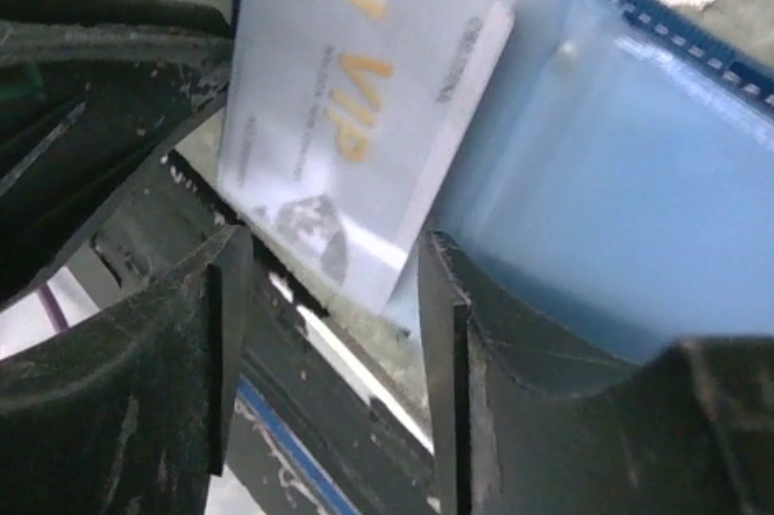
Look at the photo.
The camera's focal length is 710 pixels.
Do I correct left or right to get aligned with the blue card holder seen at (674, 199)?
right
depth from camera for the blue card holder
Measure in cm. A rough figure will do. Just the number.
11
